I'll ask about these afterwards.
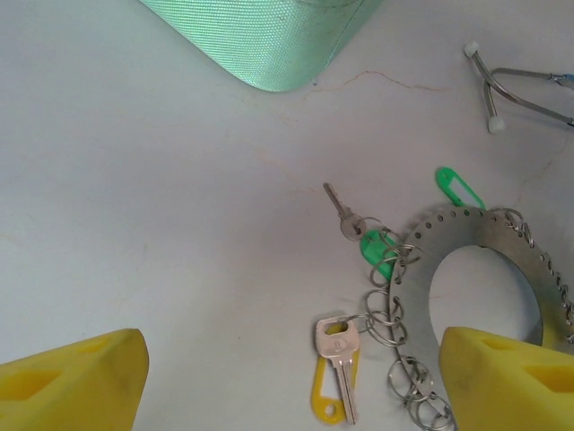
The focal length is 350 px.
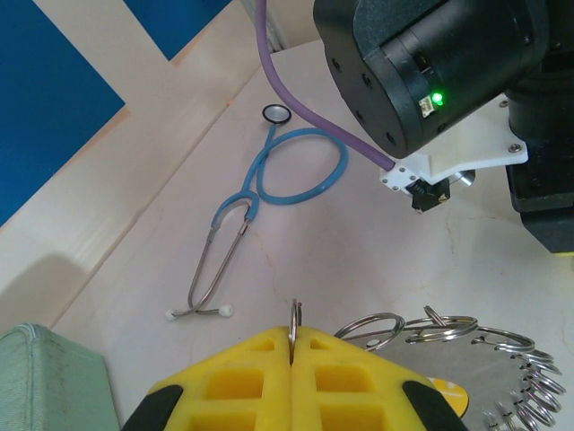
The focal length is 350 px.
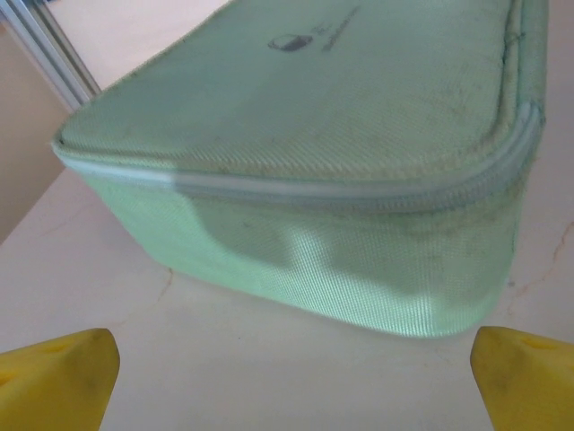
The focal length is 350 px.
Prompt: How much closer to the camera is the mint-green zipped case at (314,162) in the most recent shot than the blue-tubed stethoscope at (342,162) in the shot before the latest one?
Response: 11.9 in

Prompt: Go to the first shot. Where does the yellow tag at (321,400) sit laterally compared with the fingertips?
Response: right: 0.6 in

